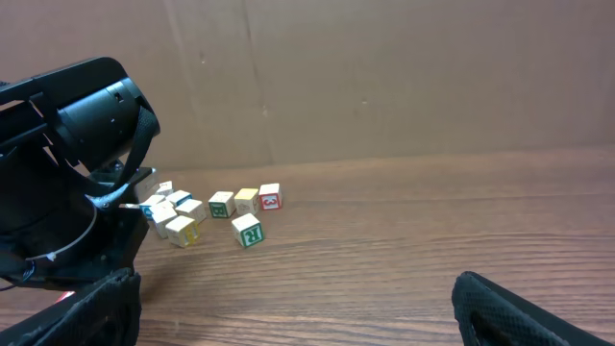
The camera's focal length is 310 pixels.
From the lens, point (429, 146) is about 586 millimeters away.
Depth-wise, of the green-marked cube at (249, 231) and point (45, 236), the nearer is point (45, 236).
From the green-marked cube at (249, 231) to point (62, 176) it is 224 millimeters.
